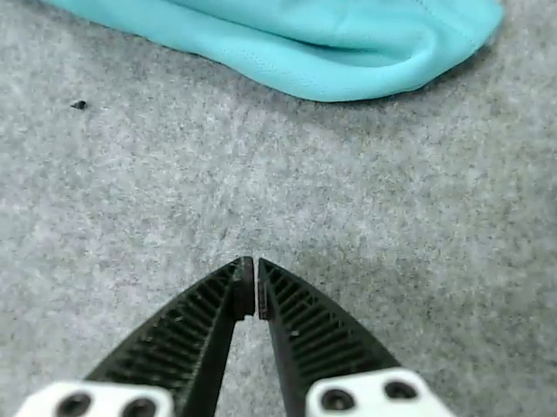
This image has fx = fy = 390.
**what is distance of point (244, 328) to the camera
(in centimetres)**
Maybe 14.2 cm.

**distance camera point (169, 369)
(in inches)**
It's about 3.2 in away.

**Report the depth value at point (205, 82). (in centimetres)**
That's 16.1 cm.

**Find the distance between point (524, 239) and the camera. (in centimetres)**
Point (524, 239) sits about 12.7 cm away.

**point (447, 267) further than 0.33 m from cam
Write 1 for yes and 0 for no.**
0

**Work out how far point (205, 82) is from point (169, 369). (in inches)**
About 4.5 in.

